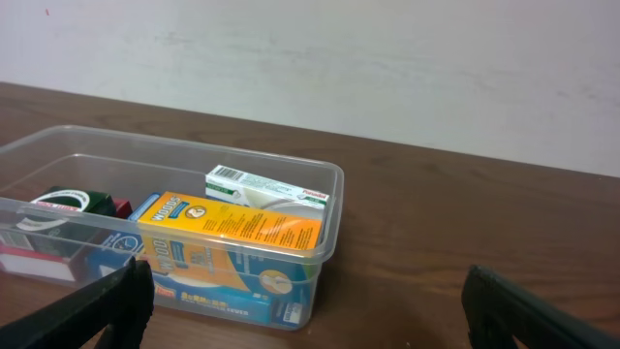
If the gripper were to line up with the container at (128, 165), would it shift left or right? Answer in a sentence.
To reach the container, the hand has to go left.
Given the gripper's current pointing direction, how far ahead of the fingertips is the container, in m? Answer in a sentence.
The forward distance from the fingertips along the approach axis to the container is 0.244 m.
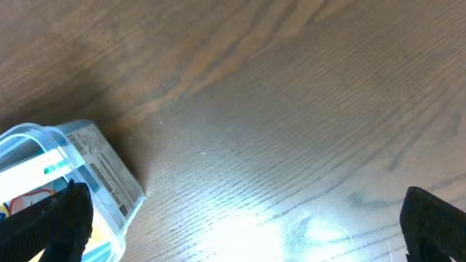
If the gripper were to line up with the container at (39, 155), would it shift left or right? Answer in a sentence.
To reach the container, the hand has to go left.
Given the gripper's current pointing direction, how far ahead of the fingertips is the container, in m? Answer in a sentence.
The forward distance from the fingertips along the approach axis to the container is 0.153 m.
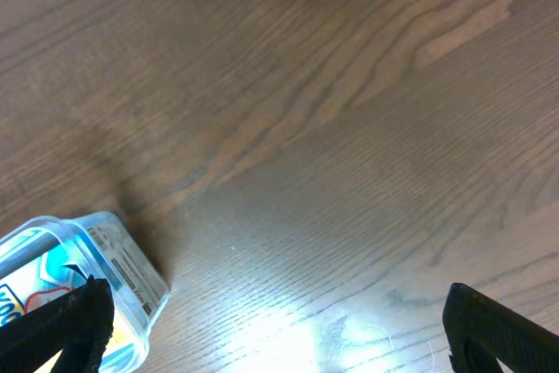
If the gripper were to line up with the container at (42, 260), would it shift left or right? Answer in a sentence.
To reach the container, the hand has to go left.
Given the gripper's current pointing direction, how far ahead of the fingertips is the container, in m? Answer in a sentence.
The forward distance from the fingertips along the approach axis to the container is 0.175 m.
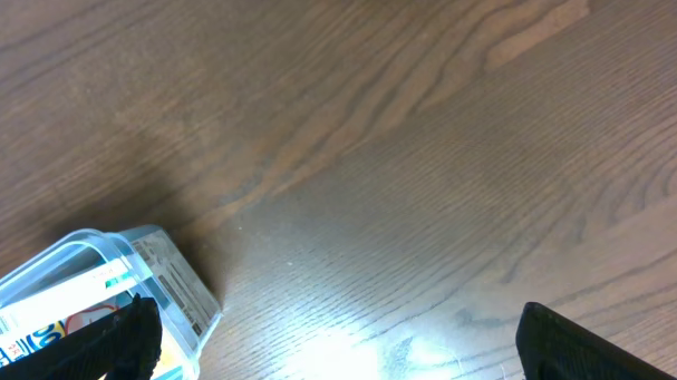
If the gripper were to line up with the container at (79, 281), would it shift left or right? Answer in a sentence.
To reach the container, the hand has to go left.
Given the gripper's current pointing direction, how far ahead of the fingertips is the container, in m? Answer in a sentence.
The forward distance from the fingertips along the approach axis to the container is 0.134 m.
